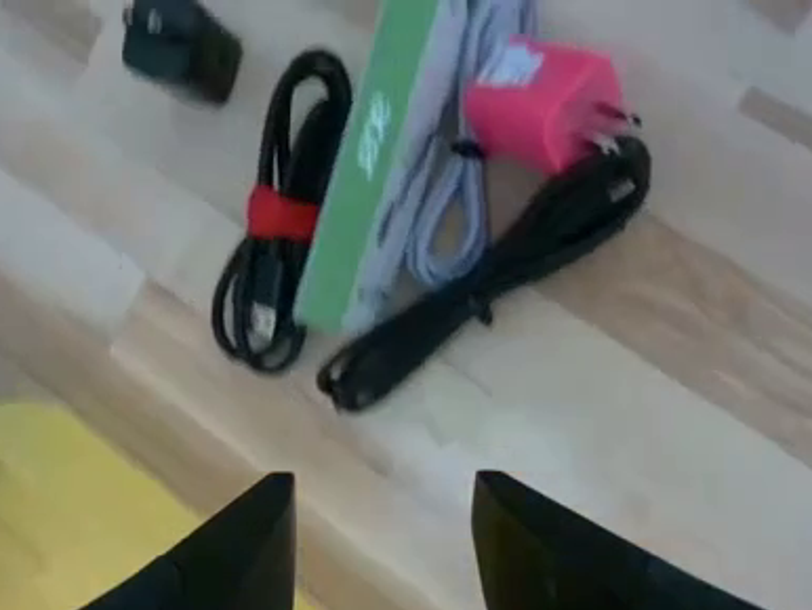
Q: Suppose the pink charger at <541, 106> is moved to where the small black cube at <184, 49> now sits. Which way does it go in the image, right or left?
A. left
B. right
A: A
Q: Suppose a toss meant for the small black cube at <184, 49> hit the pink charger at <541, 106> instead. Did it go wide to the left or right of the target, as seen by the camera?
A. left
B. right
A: B
